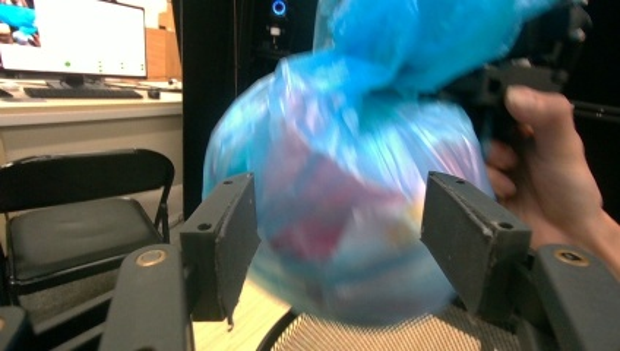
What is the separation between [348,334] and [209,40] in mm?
1299

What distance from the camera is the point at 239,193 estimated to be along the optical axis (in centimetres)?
8.7

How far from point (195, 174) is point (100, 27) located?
0.824m

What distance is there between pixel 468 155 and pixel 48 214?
1.357 metres

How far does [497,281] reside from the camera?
71mm

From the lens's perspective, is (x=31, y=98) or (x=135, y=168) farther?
(x=31, y=98)

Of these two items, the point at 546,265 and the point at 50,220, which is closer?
the point at 546,265

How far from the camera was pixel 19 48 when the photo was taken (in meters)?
1.306

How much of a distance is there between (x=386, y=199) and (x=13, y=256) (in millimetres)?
1167

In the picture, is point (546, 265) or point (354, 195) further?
point (354, 195)

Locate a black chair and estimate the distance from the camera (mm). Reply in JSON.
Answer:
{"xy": [81, 220], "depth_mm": 1081}

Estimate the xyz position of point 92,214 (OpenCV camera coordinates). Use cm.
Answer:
(-77.9, 13.8, 112.9)

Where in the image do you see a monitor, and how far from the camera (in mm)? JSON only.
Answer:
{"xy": [72, 37], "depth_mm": 1427}

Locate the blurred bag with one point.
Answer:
(344, 146)

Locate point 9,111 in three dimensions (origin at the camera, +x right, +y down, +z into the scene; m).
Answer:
(-1.076, -0.229, 1.128)

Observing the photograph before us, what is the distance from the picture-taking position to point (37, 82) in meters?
1.436

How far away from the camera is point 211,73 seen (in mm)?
1438

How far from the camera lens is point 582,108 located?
882 mm

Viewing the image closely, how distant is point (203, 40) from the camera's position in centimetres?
135.6

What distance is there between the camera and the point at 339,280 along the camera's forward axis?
140 millimetres
